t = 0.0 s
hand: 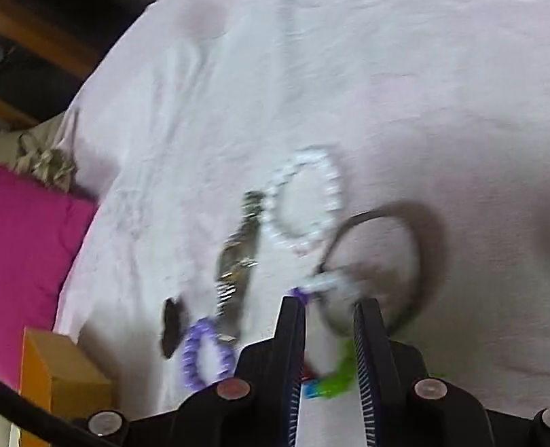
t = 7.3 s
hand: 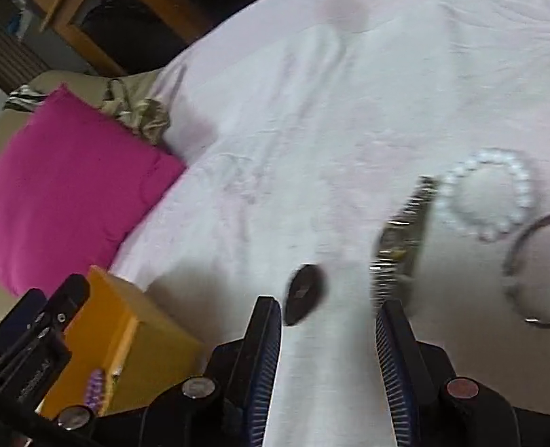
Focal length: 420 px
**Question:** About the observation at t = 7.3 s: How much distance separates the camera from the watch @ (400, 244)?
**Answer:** about 0.26 m

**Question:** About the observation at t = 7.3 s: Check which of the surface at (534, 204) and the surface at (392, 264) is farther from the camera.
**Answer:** the surface at (392, 264)

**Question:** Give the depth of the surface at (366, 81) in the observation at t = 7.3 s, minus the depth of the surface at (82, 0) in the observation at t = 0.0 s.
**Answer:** -0.48 m

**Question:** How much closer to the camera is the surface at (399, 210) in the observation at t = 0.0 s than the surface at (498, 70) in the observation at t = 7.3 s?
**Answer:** 0.09 m

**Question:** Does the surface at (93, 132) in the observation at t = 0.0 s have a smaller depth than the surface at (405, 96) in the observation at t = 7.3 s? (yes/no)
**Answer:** no

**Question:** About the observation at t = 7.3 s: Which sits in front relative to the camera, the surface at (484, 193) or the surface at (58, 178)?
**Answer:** the surface at (484, 193)

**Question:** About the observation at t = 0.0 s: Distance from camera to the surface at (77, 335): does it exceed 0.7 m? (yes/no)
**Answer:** no

